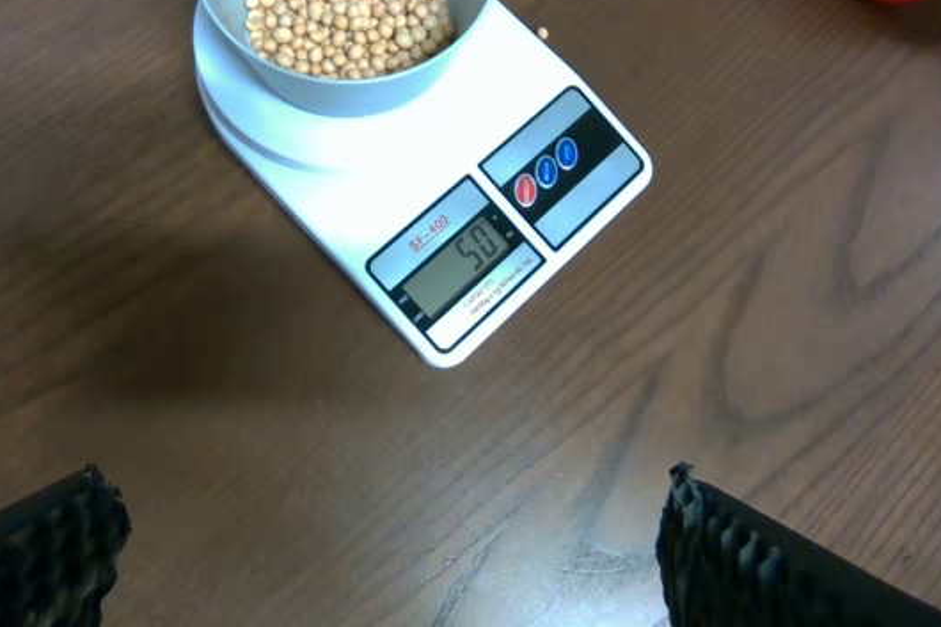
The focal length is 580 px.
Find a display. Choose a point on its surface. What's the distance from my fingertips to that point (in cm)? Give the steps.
Where the fingertips would meet: at (391, 511), depth ≈ 9.5 cm
Display: at (476, 247), depth ≈ 26.9 cm
Ahead = object depth - fingertip depth = 26.9 - 9.5 = 17.4 cm
Right of the fingertips ≈ 3.8 cm
Down from the fingertips ≈ -6.2 cm
Distance = √(ahead² + right² + down²) = √(17.4² + 3.8² + (-6.2)²) = 18.9 cm
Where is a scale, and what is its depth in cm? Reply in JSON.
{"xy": [450, 192], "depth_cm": 26.9}
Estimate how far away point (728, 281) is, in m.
0.290
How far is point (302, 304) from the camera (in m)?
0.277
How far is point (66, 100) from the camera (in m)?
0.295
